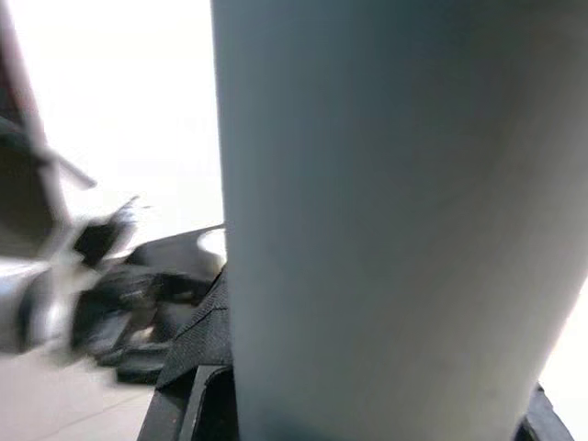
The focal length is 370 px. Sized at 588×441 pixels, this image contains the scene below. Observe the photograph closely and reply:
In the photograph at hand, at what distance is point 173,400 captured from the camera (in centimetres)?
6.3

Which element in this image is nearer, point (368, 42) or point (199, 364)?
point (368, 42)

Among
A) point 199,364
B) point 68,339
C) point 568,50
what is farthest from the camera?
point 68,339

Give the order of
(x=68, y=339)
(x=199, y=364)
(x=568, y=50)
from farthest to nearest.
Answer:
1. (x=68, y=339)
2. (x=199, y=364)
3. (x=568, y=50)

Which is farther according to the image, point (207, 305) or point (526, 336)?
point (207, 305)

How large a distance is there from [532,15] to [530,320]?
0.040m

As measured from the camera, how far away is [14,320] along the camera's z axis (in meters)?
0.216

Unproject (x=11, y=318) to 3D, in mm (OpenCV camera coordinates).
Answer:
(-165, 59, 216)

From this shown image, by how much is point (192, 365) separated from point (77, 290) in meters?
0.200

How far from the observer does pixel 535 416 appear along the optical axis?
6.6 cm

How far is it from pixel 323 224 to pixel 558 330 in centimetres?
4.3

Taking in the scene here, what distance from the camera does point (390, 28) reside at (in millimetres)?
44

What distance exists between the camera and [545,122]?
1.82 inches

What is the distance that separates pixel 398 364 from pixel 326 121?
36 millimetres

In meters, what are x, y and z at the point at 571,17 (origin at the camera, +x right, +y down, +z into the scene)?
(0.031, -0.022, 0.042)

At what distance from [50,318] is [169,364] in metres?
0.198

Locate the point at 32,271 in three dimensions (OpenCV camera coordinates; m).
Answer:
(-0.157, 0.033, 0.222)

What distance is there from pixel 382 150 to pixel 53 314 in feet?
0.803

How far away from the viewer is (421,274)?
0.164ft

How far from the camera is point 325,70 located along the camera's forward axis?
0.151 feet

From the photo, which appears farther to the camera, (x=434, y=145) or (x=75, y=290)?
(x=75, y=290)

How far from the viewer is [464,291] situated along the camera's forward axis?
0.165 ft

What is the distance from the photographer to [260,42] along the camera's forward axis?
4.9cm
